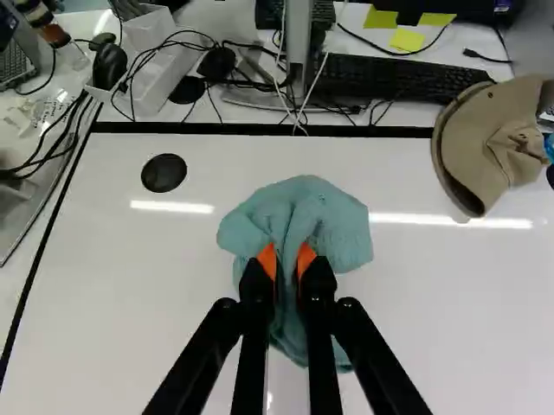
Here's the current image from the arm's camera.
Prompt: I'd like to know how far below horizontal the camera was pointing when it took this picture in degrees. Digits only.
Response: 68

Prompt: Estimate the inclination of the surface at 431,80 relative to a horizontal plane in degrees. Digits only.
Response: 2

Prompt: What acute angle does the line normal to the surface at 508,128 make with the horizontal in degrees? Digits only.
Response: 84

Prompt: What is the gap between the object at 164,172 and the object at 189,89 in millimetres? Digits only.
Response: 130

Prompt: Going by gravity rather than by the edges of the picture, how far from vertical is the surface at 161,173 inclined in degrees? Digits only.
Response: 90

